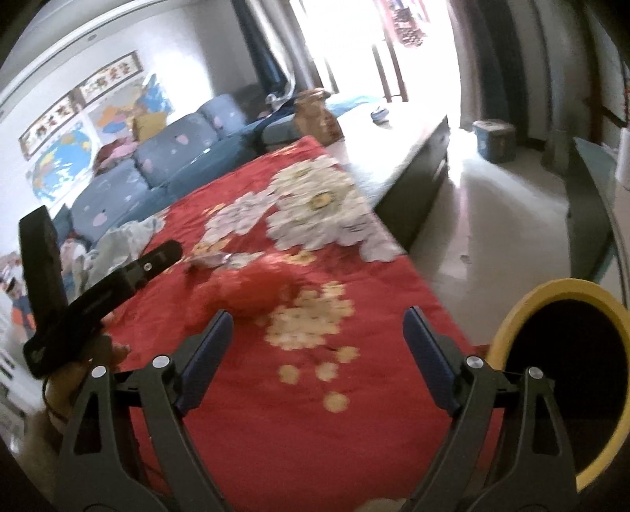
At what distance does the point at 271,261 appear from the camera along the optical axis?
9.67 inches

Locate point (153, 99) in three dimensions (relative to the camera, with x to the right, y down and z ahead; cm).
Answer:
(-194.0, -181.2, 200.6)

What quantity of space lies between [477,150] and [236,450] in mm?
1953

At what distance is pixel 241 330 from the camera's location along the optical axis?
9.33 inches

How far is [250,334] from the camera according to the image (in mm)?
228

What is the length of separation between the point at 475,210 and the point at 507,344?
1.088 meters

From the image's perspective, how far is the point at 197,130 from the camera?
227.4 cm

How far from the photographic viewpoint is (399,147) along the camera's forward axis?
808 millimetres

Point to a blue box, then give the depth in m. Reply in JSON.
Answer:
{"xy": [494, 139], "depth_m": 1.138}

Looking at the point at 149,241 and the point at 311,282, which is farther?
the point at 149,241

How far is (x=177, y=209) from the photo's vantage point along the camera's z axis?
638mm

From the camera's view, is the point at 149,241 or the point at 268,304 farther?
the point at 149,241

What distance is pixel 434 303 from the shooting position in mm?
187

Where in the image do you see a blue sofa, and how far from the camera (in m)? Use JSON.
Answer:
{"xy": [166, 157], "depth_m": 2.091}

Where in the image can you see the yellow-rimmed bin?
[551,290]

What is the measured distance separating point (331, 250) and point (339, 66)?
2.701m

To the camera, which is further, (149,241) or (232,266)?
(149,241)

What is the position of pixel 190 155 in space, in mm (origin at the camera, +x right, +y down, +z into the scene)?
(-1358, -1037, 2246)

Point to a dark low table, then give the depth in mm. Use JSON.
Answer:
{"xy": [413, 173], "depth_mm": 770}

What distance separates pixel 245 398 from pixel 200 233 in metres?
0.351

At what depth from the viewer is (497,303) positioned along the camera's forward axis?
0.676m
